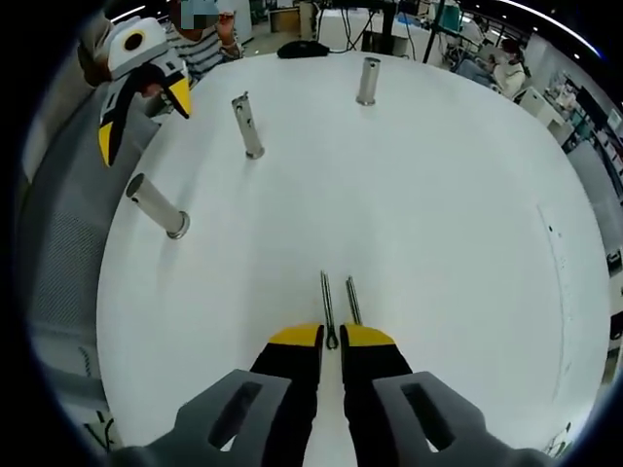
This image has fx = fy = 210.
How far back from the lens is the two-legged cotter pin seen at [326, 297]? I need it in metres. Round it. 0.13 m.
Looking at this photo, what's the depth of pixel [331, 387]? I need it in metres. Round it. I'd estimate 0.11 m.
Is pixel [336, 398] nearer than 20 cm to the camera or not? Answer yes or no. yes
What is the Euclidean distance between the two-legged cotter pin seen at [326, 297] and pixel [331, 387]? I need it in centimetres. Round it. I'd say 6 cm.
